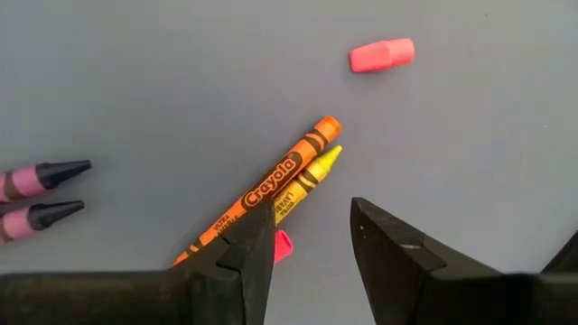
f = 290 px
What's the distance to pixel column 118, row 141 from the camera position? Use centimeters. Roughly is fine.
9 cm.

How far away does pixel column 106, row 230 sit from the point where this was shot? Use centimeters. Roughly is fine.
10 cm.

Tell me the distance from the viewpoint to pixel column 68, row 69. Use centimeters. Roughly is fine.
9 cm.

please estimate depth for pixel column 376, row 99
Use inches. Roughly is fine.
5 in.

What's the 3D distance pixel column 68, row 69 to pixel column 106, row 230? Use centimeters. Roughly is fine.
5 cm.

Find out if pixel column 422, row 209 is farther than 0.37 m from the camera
No.

